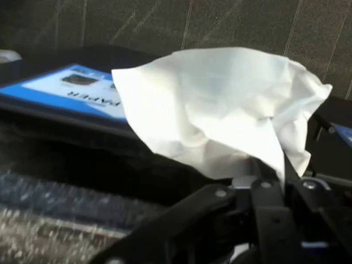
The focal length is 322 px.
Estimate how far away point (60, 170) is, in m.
0.435
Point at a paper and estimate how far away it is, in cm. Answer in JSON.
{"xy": [214, 102], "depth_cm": 15.4}
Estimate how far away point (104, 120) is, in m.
0.363
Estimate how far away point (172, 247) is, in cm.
9.5
